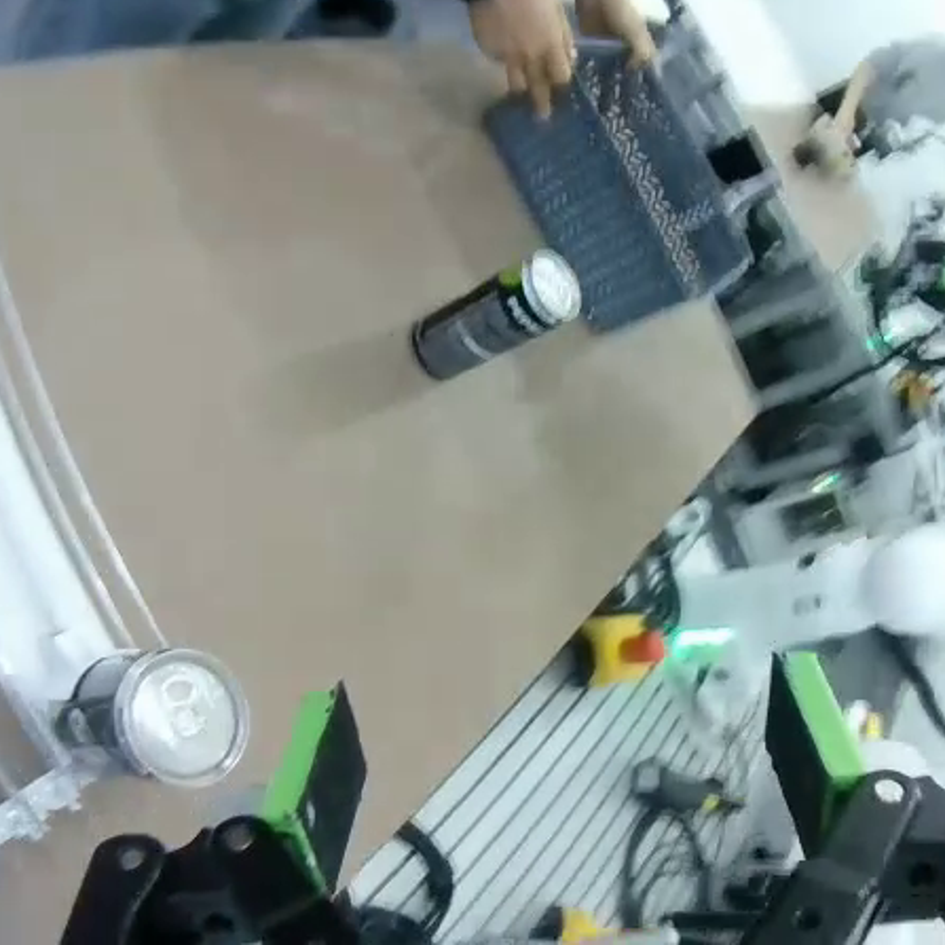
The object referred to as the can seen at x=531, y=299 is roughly 6 inches long.
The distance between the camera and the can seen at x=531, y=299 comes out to 21 inches.
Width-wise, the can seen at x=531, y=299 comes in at 2 inches.
